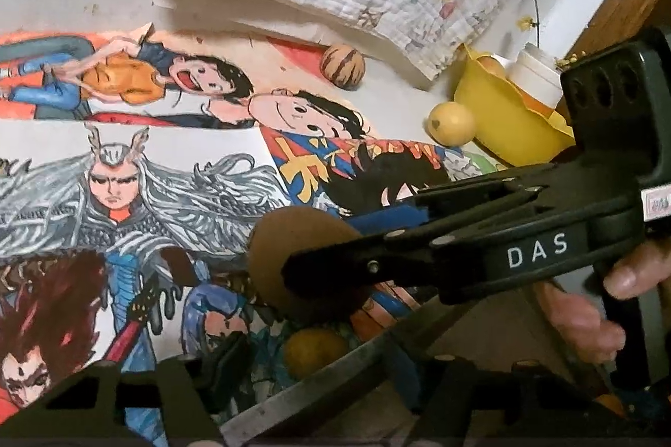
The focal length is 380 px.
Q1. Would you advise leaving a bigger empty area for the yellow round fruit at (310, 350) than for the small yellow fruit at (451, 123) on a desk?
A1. no

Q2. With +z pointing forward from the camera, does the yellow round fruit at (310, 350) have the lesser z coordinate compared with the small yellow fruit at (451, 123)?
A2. yes

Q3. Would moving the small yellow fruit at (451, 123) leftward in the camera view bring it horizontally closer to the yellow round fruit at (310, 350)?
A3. yes

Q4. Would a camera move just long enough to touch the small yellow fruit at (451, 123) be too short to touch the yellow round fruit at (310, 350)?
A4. no

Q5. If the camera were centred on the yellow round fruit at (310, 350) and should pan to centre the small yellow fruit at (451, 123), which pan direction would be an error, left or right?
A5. left

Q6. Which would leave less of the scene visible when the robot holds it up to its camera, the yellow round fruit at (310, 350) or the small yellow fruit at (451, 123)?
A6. the small yellow fruit

